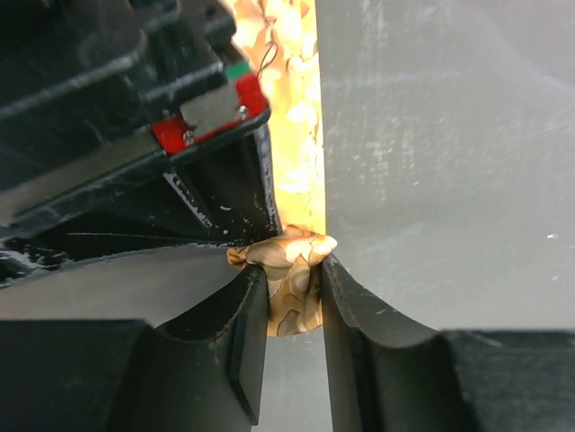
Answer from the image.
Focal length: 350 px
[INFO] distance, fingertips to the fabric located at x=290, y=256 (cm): 1.5
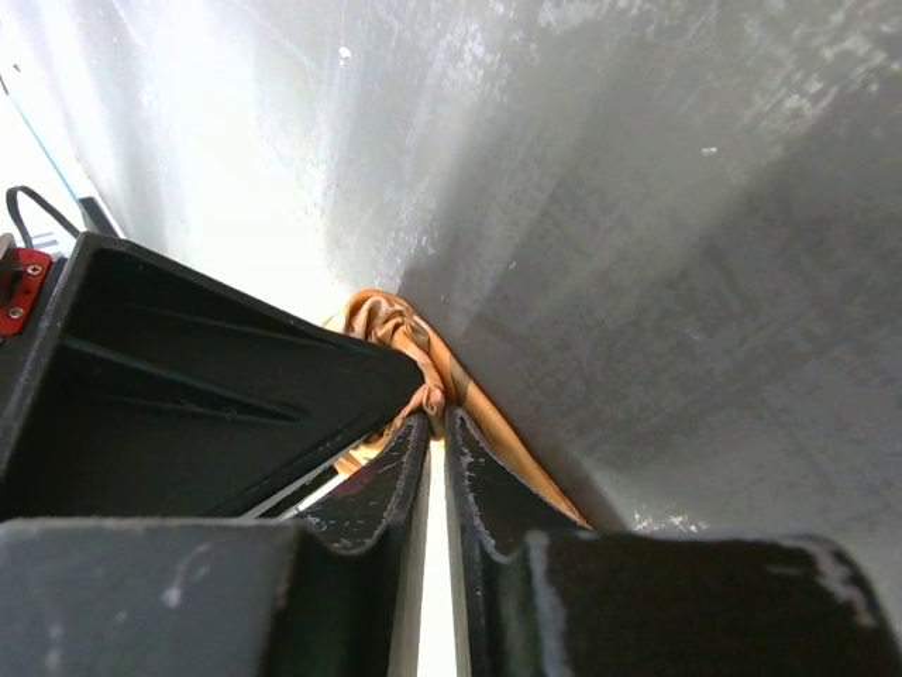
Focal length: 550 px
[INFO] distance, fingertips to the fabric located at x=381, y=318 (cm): 3.1
